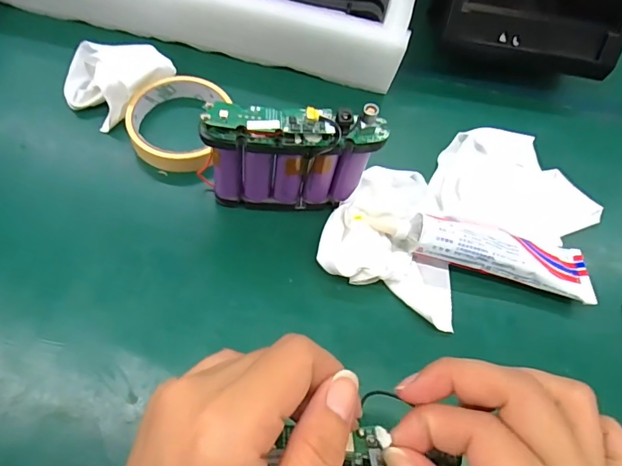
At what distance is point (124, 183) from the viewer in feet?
1.133

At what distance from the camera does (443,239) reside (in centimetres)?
32.3

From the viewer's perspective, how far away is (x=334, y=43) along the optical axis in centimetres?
39.7

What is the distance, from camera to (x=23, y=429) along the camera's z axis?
0.253 metres

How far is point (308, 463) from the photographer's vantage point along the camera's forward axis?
0.475 feet

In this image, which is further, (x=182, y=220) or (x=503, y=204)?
(x=503, y=204)

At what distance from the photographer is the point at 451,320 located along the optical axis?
32.3cm

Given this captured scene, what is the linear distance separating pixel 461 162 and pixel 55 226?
32.9cm

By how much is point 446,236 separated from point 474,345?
7.7cm

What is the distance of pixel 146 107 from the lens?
373 millimetres

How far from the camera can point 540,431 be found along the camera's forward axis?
0.163 metres

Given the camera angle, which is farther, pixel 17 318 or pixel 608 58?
pixel 608 58

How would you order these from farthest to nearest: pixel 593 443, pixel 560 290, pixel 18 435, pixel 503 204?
pixel 503 204
pixel 560 290
pixel 18 435
pixel 593 443

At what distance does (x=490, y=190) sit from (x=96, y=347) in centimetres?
32.5

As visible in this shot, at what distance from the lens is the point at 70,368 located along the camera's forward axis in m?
0.274

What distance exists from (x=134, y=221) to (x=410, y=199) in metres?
0.218

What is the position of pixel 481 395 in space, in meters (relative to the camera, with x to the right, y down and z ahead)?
(0.063, 0.061, 0.173)

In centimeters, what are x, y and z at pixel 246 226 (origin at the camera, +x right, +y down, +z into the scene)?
(-5.1, -0.5, 34.4)

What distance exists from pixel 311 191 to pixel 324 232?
0.032m

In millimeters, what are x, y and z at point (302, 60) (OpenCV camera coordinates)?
(-8, -159, 413)

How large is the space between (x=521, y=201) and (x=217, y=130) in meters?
0.258

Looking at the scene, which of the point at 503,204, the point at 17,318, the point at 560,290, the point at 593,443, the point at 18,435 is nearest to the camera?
the point at 593,443

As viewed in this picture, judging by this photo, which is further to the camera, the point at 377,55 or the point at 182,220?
the point at 377,55
